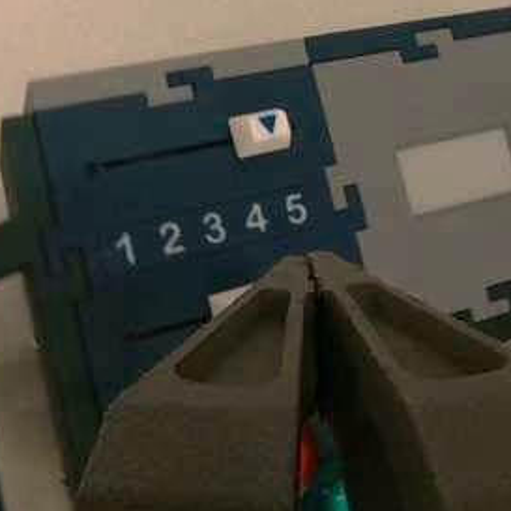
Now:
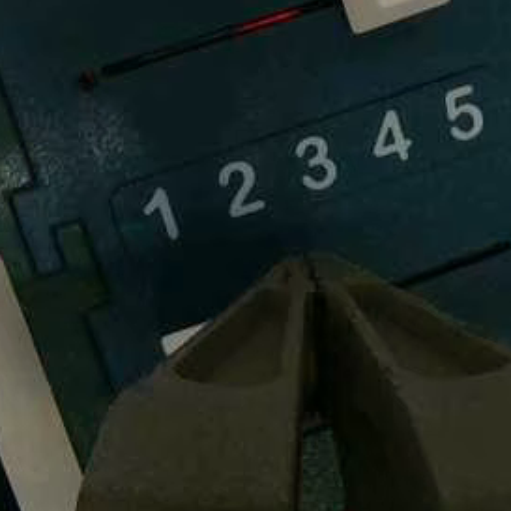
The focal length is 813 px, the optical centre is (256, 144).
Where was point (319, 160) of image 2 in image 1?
[215, 226]
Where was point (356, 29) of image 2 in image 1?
[240, 155]
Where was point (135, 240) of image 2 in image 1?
[109, 262]
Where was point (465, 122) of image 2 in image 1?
[296, 213]
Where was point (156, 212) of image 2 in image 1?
[122, 247]
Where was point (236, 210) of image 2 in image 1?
[168, 250]
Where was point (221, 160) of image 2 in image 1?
[162, 220]
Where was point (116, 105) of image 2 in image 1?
[107, 185]
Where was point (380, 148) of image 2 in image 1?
[250, 223]
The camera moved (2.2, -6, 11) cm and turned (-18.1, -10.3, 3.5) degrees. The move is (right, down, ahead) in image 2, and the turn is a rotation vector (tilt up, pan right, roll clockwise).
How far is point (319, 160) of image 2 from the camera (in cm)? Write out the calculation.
Match in image 1: (215, 226)
Lens distortion: small
Without the rotation = (215, 226) rotated by (18.1, 10.3, -3.5) degrees = (361, -37)
Parallax in y = -37 - 160 = -197 px
Pixels from centre = -37 - 144 = -181 px
Depth = (focal length * move down - pixels from centre * move ahead) / parallax = (813 * (-6) - (-181) * 11) / (-197) = (-4878 - (-1991)) / (-197) = -2887 / (-197) = 14.7 cm
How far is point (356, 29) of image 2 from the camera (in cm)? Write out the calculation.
Match in image 1: (240, 155)
Lens distortion: small
Without the rotation = (240, 155) rotated by (18.1, 10.3, -3.5) degrees = (384, -115)
Parallax in y = -115 - 29 = -144 px
Pixels from centre = -115 - 144 = -259 px
Depth = (focal length * move down - pixels from centre * move ahead) / parallax = (813 * (-6) - (-259) * 11) / (-144) = (-4878 - (-2849)) / (-144) = -2029 / (-144) = 14.1 cm
